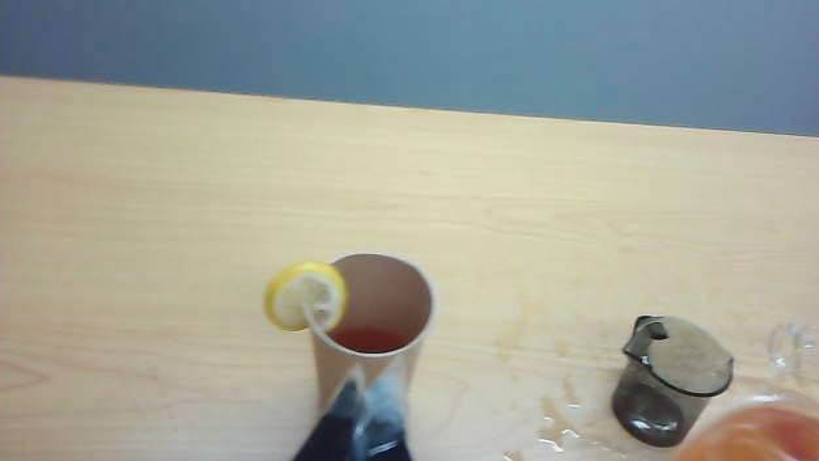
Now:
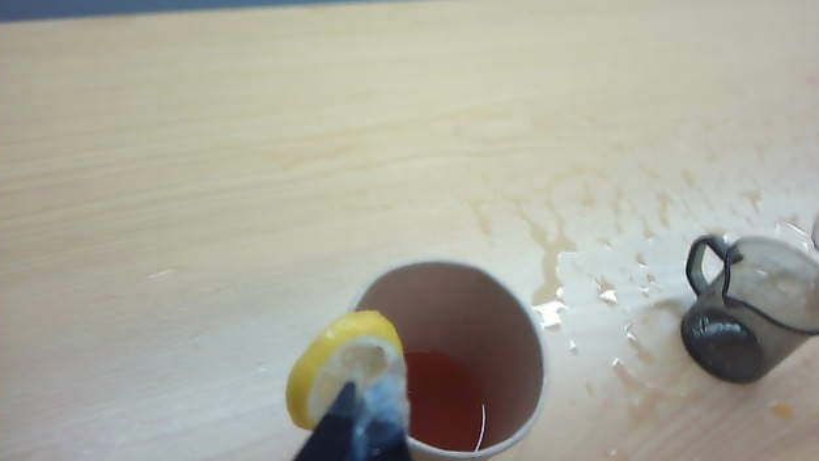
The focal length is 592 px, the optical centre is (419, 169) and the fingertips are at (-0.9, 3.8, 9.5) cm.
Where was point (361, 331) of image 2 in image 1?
[316, 272]
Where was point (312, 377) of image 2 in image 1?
[278, 287]
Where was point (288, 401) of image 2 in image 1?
[264, 300]
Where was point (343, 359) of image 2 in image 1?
[302, 285]
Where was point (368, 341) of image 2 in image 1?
[319, 279]
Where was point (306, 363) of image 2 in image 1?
[277, 278]
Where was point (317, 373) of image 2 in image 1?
[282, 286]
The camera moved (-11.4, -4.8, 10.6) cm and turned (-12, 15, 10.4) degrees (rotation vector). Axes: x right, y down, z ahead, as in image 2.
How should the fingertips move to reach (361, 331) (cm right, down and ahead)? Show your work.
In image 1: (316, 272)
Lens distortion: small
With the camera's turn undone = (316, 272) rotated by (12, -15, -10.4) degrees = (159, 183)
Shift in x = 159 - 361 = -202 px
Pixels from centre = 159 - 419 = -260 px
Depth = (focal length * move right - pixels from centre * move ahead) / shift = (592 * (-11.4) - (-260) * 10.6) / (-202) = (-6748.8 - (-2756)) / (-202) = -3992.8 / (-202) = 19.8 cm
Right of the camera = (x - centre x) * depth / focal length = (361 - 419) * 19.8 / 592 = -1.9 cm
Down from the camera = (y - centre y) * depth / focal length = (331 - 169) * 19.8 / 592 = 5.4 cm
Offset = (right, down, depth) - fingertips = (-1.9, 5.4, 19.8) - (-0.9, 3.8, 9.5) = (-1.0, 1.6, 10.3) cm
If I closed now, would that point be between the fingertips? no
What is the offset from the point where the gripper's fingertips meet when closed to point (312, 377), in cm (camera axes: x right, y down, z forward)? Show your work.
In image 1: (278, 287)
Lens distortion: small
With the camera's turn undone = (278, 287) rotated by (12, -15, -10.4) degrees = (121, 207)
Shift in x = 121 - 312 = -191 px
Pixels from centre = 121 - 419 = -298 px
Depth = (focal length * move right - pixels from centre * move ahead) / shift = (592 * (-11.4) - (-298) * 10.6) / (-191) = (-6748.8 - (-3158.8)) / (-191) = -3590 / (-191) = 18.8 cm
Right of the camera = (x - centre x) * depth / focal length = (312 - 419) * 18.8 / 592 = -3.4 cm
Down from the camera = (y - centre y) * depth / focal length = (377 - 169) * 18.8 / 592 = 6.6 cm
Offset = (right, down, depth) - fingertips = (-3.4, 6.6, 18.8) - (-0.9, 3.8, 9.5) = (-2.5, 2.8, 9.3) cm
If I closed now, would that point be between the fingertips? no
